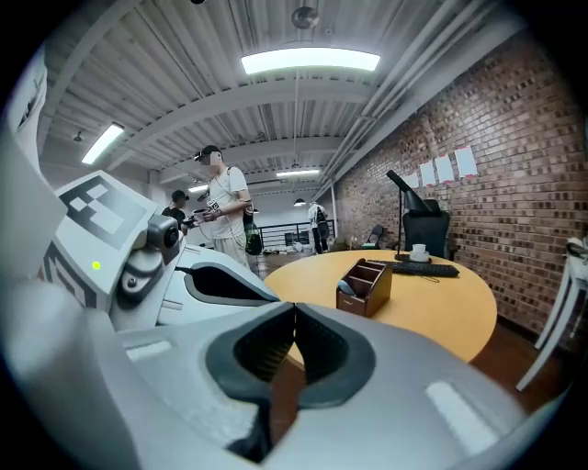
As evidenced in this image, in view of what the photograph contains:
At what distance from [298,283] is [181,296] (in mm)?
565

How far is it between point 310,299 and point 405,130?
2580mm

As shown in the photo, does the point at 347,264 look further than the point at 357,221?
No

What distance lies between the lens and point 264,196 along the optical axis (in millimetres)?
4867

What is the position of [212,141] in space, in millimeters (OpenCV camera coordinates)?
(-1861, -2068, 2504)

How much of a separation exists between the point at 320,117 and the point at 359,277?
10.038ft

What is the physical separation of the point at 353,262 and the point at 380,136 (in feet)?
8.719

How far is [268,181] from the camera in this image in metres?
4.715

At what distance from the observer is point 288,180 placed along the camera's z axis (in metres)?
4.703

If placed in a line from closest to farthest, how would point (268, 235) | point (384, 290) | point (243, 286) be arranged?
point (243, 286) → point (384, 290) → point (268, 235)

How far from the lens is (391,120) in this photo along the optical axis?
1634 millimetres

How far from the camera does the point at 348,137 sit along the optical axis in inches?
91.39

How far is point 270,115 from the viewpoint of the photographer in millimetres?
2069

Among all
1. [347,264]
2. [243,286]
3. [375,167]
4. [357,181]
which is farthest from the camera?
[357,181]

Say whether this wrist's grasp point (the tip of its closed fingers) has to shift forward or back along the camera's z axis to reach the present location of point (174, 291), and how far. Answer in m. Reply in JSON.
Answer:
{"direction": "back", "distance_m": 0.027}

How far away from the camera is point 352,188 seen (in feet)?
12.131

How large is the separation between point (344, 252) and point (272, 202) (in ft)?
13.907

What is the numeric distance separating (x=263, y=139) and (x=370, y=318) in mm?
3648

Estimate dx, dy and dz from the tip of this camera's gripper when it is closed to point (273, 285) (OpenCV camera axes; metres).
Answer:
(-0.093, 0.181, 0.489)

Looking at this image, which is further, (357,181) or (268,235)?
(268,235)

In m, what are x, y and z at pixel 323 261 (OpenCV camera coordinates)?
(0.189, 0.184, 0.908)

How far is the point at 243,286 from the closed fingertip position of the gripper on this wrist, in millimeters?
50

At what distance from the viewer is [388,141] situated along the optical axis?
190.5 cm

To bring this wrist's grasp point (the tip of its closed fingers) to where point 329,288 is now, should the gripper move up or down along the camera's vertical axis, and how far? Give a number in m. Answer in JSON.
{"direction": "down", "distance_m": 0.166}

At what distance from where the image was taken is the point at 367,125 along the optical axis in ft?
6.228

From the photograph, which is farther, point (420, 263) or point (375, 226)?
point (375, 226)

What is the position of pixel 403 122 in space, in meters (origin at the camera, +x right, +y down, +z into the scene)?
(1.629, -1.680, 1.426)
